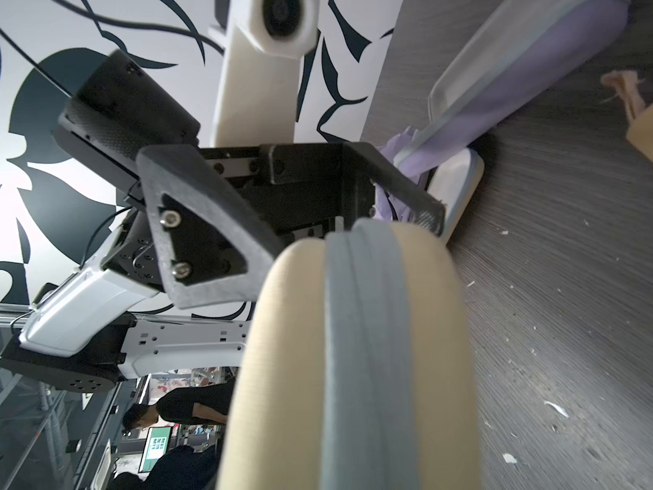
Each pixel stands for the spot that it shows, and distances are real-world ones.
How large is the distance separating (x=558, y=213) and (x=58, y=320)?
0.466m

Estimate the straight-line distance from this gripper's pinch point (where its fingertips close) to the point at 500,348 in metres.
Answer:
0.212

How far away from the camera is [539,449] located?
0.199m

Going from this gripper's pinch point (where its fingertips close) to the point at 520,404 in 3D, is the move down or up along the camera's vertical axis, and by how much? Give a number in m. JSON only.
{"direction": "down", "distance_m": 0.070}

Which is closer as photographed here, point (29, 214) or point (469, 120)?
point (469, 120)

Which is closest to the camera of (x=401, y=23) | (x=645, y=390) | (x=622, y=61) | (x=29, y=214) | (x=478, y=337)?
(x=645, y=390)

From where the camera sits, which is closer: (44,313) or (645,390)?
(645,390)

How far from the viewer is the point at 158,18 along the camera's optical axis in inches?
18.64

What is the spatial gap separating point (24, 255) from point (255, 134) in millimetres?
727

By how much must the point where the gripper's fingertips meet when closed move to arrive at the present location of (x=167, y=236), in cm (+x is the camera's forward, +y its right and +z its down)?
(1.9, -6.8, -5.5)

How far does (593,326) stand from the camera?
179 mm

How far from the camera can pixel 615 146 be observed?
0.598 ft

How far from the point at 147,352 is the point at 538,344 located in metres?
0.430

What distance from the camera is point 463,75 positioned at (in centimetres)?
31.5

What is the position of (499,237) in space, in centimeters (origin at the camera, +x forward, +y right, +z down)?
(25.4, 16.5, -0.6)

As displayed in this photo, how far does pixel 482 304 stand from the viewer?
0.262 metres

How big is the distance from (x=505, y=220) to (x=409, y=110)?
0.253 meters

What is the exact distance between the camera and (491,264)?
0.847ft

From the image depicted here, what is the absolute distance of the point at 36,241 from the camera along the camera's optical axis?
579mm

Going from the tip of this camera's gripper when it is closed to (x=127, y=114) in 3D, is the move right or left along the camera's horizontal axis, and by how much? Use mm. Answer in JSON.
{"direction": "left", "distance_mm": 122}

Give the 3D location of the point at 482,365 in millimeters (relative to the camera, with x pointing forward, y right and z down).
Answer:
(253, 148, 106)

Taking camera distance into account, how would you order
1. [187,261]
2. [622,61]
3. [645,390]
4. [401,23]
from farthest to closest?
1. [401,23]
2. [622,61]
3. [645,390]
4. [187,261]

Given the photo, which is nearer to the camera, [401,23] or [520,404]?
[520,404]

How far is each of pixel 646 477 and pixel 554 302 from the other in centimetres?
9.9

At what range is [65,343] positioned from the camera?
0.304 meters

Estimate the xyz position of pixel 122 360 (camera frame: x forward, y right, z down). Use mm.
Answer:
(351, -254, 135)

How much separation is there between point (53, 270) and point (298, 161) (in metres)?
0.740
